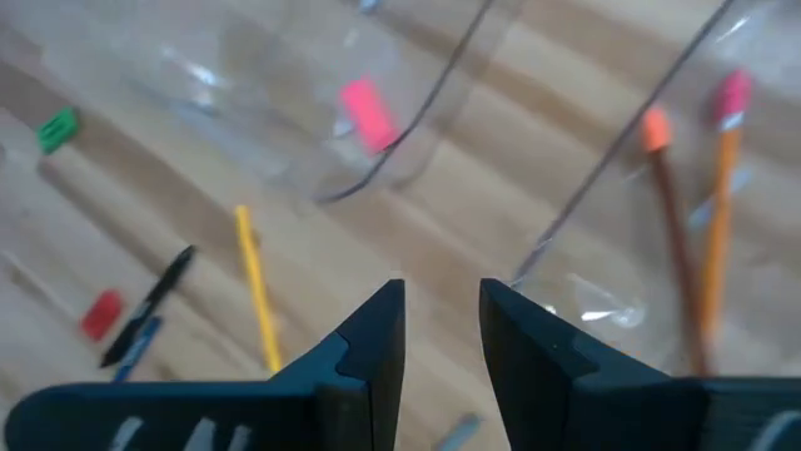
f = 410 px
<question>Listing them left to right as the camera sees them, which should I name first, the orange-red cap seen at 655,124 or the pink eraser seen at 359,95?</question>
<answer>the pink eraser</answer>
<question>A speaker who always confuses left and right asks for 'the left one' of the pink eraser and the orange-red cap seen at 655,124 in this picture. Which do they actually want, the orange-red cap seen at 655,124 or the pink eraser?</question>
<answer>the orange-red cap</answer>
